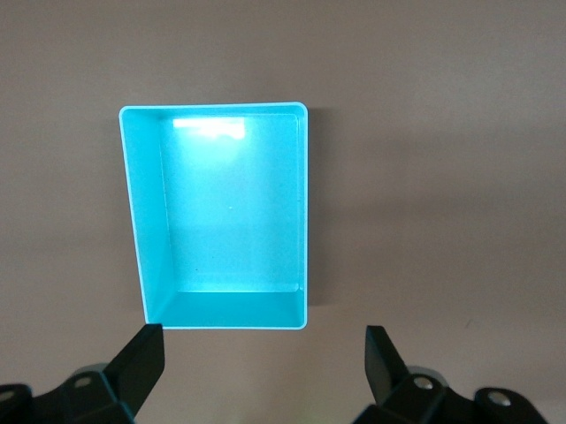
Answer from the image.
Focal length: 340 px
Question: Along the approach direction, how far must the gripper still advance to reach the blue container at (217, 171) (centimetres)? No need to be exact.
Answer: I'd say 40 centimetres.

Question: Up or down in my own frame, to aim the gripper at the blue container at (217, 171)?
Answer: It's up in the gripper's frame.

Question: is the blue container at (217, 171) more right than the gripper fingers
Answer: Nope.

